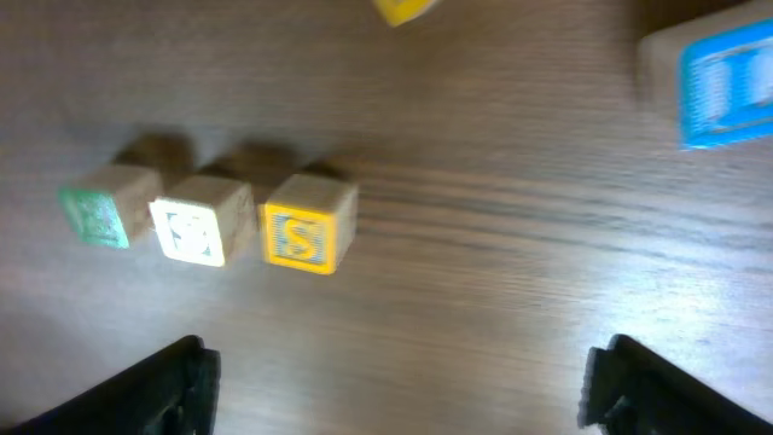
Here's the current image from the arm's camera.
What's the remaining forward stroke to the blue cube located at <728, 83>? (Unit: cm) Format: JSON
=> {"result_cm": 3.7}
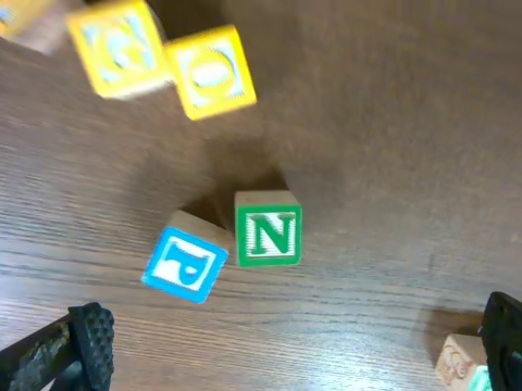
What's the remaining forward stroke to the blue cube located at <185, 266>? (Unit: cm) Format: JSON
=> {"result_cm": 6.1}
